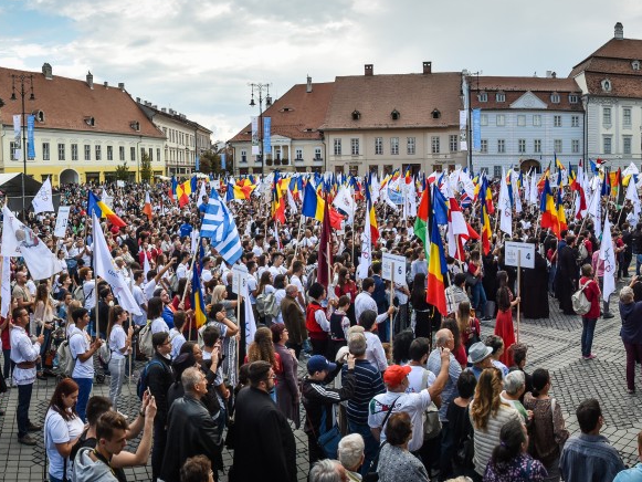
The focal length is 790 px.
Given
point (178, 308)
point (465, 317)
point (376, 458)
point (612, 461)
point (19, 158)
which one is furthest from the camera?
point (19, 158)

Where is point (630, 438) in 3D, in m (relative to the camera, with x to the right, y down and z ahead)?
(3.51, 2.23, 8.77)

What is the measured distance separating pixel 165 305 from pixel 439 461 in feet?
17.4

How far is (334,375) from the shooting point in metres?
8.06

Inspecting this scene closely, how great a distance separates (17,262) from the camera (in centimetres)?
1739

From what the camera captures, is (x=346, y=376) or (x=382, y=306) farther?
(x=382, y=306)

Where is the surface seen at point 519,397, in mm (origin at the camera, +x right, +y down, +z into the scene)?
(1637, 1286, 6396)

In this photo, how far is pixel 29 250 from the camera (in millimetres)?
11630

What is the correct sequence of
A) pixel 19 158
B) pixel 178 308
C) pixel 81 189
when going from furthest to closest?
pixel 19 158 → pixel 81 189 → pixel 178 308

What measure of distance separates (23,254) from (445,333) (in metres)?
7.01

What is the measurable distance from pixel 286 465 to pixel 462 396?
1.67 m

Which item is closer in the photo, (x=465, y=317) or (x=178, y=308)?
(x=465, y=317)

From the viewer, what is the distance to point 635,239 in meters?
20.1

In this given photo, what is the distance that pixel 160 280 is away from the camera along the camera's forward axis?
13520mm

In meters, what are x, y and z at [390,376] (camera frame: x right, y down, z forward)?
(0.58, 1.12, 6.49)

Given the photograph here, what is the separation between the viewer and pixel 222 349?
1053 centimetres

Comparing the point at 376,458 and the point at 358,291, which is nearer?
the point at 376,458

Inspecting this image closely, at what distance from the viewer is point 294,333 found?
10099mm

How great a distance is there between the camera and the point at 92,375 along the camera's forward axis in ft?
30.1

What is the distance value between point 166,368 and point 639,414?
5.83 meters

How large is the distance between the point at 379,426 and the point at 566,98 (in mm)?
71436

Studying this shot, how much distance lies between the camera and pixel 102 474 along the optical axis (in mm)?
5282

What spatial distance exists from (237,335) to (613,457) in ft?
16.9
